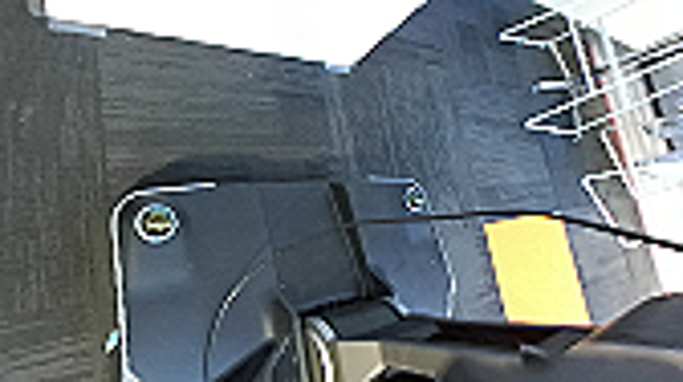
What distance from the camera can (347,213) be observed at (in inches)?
29.88

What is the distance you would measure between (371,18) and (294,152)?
16.51 inches

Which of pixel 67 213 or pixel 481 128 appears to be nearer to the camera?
pixel 67 213

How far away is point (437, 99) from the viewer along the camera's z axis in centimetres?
145.4

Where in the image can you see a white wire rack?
(599, 83)

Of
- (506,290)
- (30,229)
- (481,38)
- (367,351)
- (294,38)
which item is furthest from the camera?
(481,38)

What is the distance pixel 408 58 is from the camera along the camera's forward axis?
141.0 cm

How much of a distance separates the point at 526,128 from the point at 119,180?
1.773 m

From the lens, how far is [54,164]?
0.703 meters

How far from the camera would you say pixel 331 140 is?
1.112m

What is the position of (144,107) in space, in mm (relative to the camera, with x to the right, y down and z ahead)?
(-438, -214, 826)

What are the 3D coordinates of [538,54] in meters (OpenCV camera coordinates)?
(1.158, -0.841, 2.077)

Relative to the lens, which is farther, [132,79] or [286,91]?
[286,91]

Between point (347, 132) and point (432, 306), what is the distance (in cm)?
60.8

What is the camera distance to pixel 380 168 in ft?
3.934

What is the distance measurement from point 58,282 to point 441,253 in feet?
2.558

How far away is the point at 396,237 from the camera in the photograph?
791 millimetres

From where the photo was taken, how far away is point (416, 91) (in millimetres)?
1390
